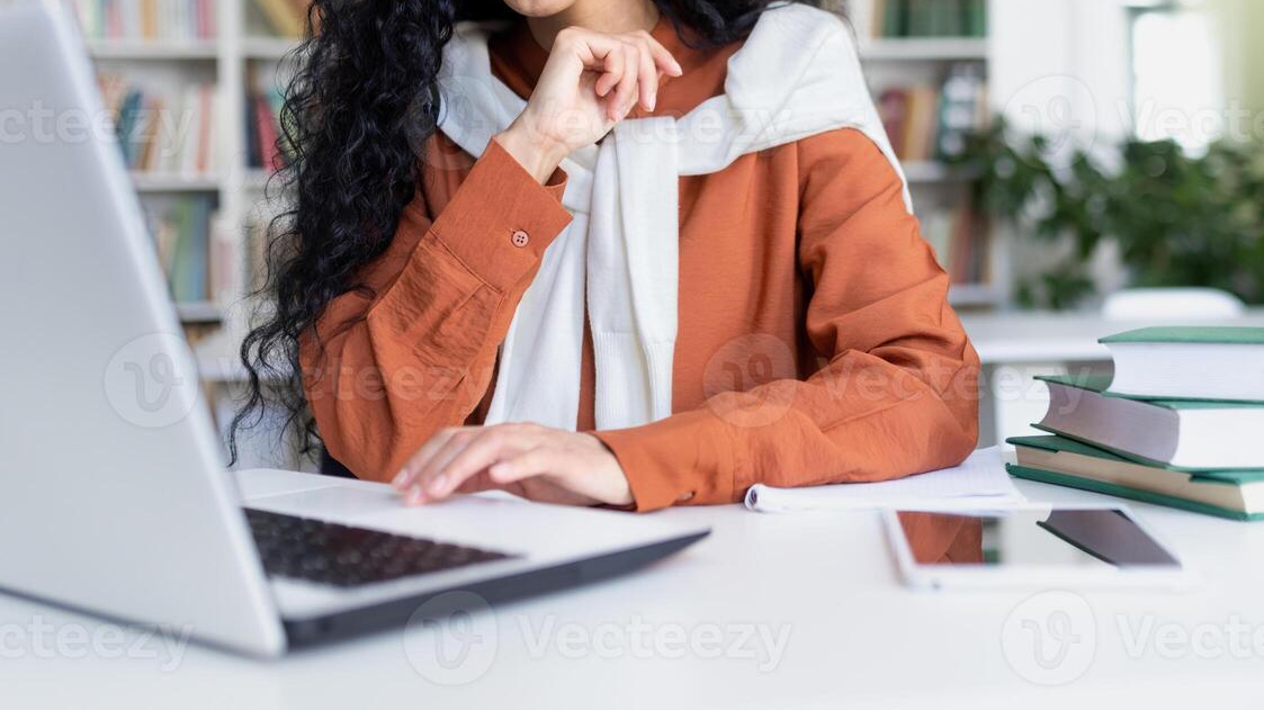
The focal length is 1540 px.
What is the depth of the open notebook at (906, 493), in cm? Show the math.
Edges: (745, 506), (1009, 475)
Real span across the view ≈ 18.4 cm
Apparent span = √((1009 - 745)² + (506 - 475)²) = 266 px
Depth = focal length · real span / apparent span = 1540 · 18.4 / 266 = 106.5 cm
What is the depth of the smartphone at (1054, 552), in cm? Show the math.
Edges: (889, 548), (1167, 548)
Real span across the view ≈ 15.6 cm
Apparent span = 1167 - 889 = 278 px
Depth = focal length · real span / apparent span = 1540 · 15.6 / 278 = 86.4 cm
